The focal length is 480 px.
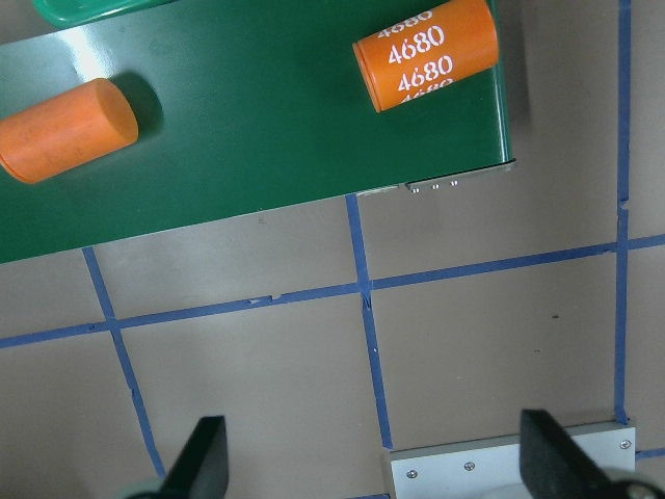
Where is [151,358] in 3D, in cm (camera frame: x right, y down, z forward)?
(-18.2, 10.8, 48.0)

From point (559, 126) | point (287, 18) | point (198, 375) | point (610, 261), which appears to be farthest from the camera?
point (198, 375)

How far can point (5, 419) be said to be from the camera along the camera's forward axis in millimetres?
505

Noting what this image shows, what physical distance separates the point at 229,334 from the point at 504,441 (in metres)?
0.304

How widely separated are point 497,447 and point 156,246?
1.292 feet

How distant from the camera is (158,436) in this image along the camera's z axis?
20.04 inches

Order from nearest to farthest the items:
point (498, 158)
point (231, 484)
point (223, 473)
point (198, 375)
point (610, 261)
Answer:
point (223, 473)
point (498, 158)
point (610, 261)
point (198, 375)
point (231, 484)

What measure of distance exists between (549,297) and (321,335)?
0.219 m

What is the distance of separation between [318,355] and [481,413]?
0.590ft

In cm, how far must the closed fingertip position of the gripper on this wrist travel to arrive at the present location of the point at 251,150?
23.7

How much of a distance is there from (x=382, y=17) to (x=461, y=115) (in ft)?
0.281

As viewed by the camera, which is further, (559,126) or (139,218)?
(559,126)

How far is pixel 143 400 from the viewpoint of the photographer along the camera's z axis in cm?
49.6

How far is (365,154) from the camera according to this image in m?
0.346

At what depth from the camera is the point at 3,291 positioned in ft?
1.509

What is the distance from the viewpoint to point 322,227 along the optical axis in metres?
0.437

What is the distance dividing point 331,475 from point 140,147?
0.388 meters

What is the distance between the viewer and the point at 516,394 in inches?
19.25

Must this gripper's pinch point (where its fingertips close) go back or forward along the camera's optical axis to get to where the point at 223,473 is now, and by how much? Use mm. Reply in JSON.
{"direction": "back", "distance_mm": 18}

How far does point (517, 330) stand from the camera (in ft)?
1.533

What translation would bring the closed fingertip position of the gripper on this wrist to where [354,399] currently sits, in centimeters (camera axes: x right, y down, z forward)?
(0.9, 9.5, 33.3)

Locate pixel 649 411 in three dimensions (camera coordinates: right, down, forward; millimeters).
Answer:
(324, 166, 494)

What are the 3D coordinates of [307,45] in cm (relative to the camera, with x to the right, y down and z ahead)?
(-1.9, -13.9, 32.8)

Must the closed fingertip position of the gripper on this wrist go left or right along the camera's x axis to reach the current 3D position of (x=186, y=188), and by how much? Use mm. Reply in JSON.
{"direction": "left", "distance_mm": 120}

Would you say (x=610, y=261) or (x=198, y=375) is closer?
(x=610, y=261)

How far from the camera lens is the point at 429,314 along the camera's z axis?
46.3cm

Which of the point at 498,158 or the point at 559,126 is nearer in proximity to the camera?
the point at 498,158
